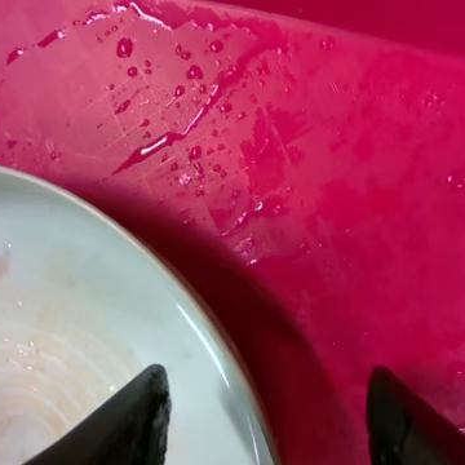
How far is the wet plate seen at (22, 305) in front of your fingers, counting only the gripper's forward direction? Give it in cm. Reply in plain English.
Projected onto the approach axis, the distance from the fingertips to the wet plate seen at (22, 305) comes to 3.2 centimeters.
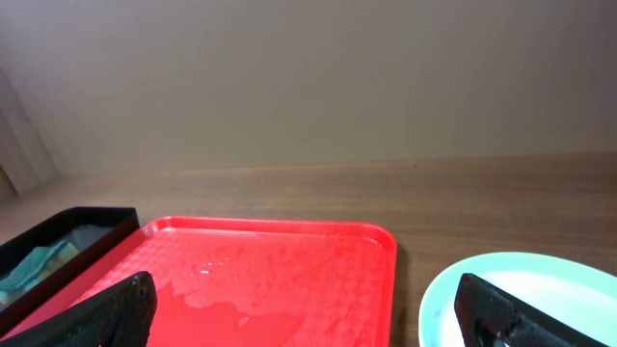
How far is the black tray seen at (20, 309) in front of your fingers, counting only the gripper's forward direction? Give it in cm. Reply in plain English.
Projected onto the approach axis, the distance from the fingertips to the black tray seen at (20, 309) comes to 18.4 centimeters.
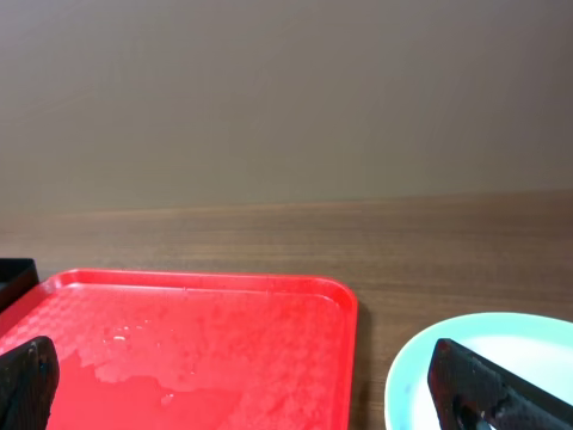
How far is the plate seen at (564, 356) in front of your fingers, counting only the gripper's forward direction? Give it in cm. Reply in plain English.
Projected onto the approach axis, the distance from the fingertips to the plate seen at (564, 356) comes to 14.0 centimeters.
